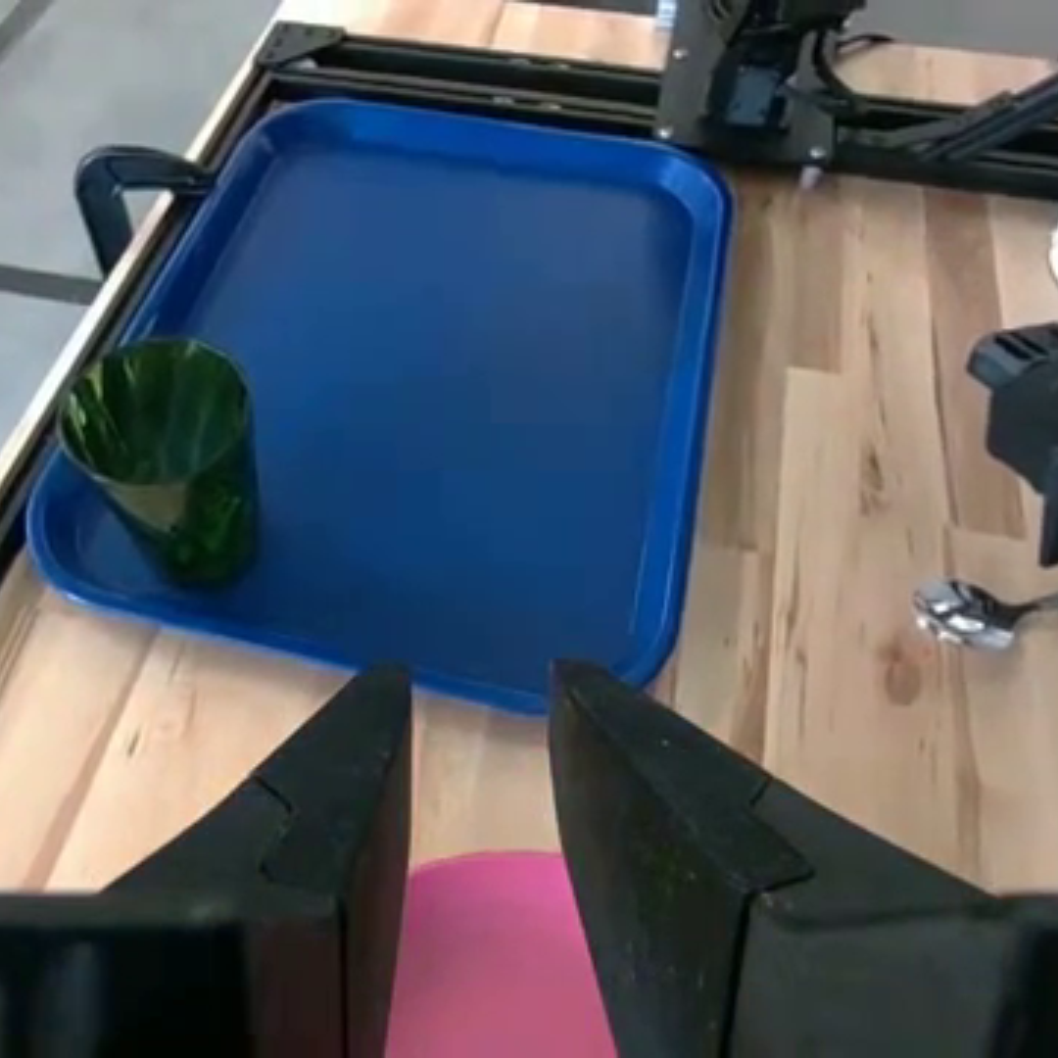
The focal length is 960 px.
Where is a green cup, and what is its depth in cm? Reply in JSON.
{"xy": [157, 407], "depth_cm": 47.5}
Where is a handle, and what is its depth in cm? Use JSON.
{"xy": [119, 171], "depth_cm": 66.5}
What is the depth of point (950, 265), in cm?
64.7
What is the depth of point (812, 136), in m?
0.68
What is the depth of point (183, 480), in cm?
42.9
